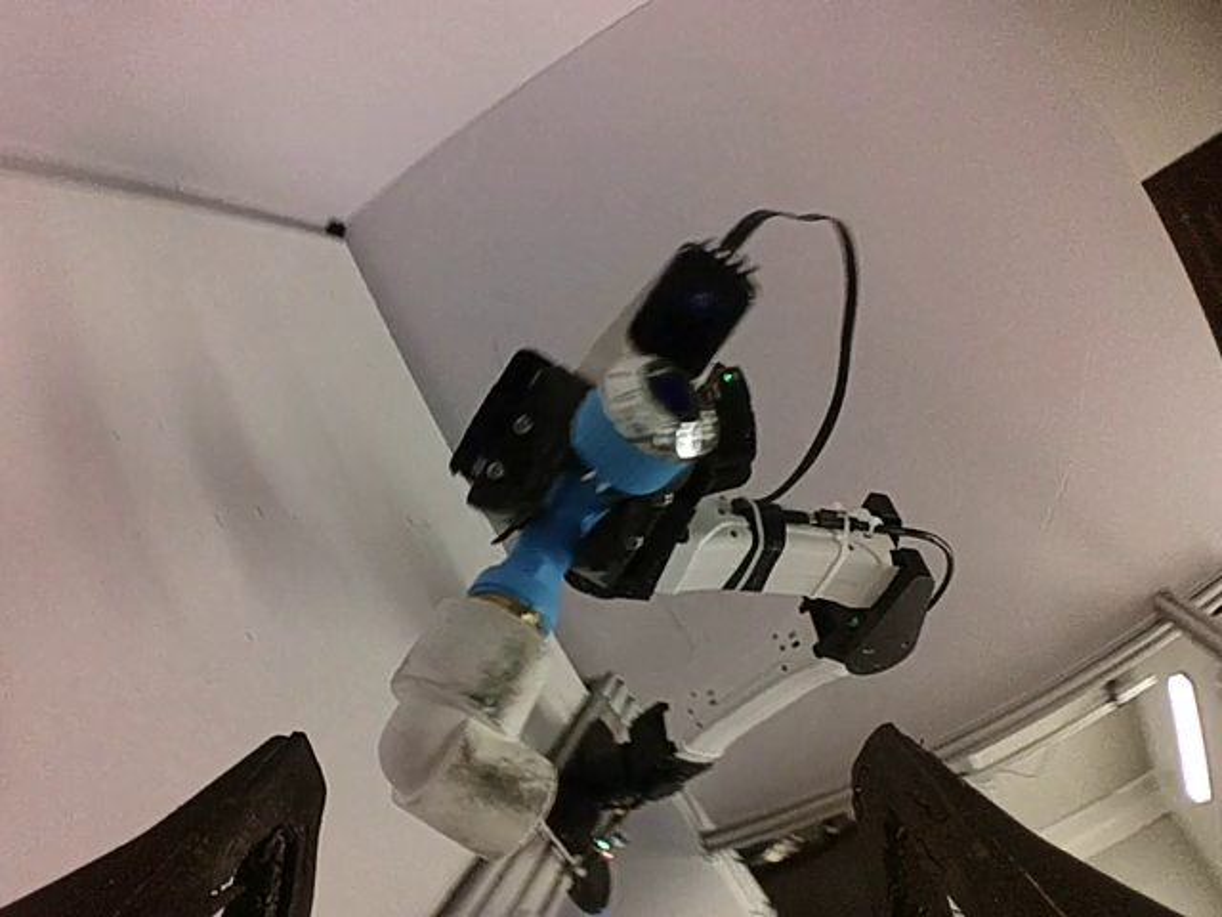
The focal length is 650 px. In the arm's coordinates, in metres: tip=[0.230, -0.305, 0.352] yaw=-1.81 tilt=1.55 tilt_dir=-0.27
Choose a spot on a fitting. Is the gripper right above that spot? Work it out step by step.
Fitting: pixel (468, 717)
Going straight down, the gripper lands at: (16, 885)
Gap right in the picture ≈ 0.015 m
Gap up in the picture ≈ 0.042 m
Picture right, in the arm's axes = (cos(yaw), sin(yaw)) = (cos(-1.81), sin(-1.81)) = (-0.237, -0.972)
Picture up, in the arm's axes = (-sin(yaw), cos(yaw)) = (0.972, -0.237)
Move = gap right × picture right + gap up × picture up = 0.015 × (-0.237, -0.972) + 0.042 × (0.972, -0.237) = (0.037, -0.025) m
Target = tip + move = (0.230, -0.305) + (0.037, -0.025) = (0.267, -0.330) m
Length of the move = √(0.037² + (-0.025)²) = 0.045 m
Lined up (within 0.02 m)? 0.045 ≥ 0.02, so no
